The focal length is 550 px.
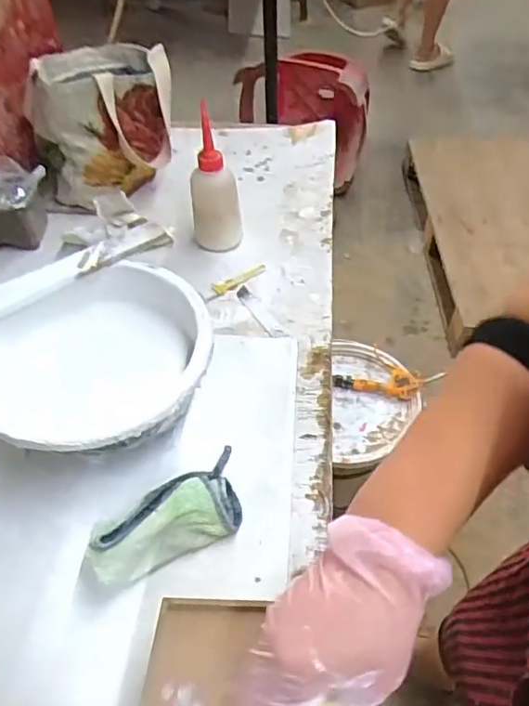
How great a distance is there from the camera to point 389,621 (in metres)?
0.246

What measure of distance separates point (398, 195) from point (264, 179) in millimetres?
1156

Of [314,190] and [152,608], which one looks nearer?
[152,608]

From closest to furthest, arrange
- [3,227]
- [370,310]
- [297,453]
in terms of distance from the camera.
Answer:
[297,453] → [3,227] → [370,310]

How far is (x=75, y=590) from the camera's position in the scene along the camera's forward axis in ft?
1.512

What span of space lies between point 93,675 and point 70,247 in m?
0.520

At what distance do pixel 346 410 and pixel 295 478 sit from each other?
553mm

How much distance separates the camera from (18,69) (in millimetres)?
809

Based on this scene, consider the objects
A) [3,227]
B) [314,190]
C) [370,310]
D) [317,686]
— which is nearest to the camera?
[317,686]

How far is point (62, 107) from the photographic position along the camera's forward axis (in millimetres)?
739

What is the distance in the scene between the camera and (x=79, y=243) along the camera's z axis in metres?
0.751

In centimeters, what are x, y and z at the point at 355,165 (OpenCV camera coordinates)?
(33.5, -65.2, 203.7)

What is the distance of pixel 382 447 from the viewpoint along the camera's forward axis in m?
0.997

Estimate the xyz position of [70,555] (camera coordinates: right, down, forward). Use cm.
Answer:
(-16.6, 17.7, 48.5)

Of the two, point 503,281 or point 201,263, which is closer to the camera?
point 201,263

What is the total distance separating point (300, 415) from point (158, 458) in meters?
0.148

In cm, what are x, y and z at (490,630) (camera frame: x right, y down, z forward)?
(23.6, 29.0, 52.9)

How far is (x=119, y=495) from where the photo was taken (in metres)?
0.516

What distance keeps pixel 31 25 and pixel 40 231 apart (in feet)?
0.894

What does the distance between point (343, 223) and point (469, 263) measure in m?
0.435

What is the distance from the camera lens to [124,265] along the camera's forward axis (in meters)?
0.598

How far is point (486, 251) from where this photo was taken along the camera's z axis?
1588 millimetres

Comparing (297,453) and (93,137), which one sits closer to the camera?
(297,453)
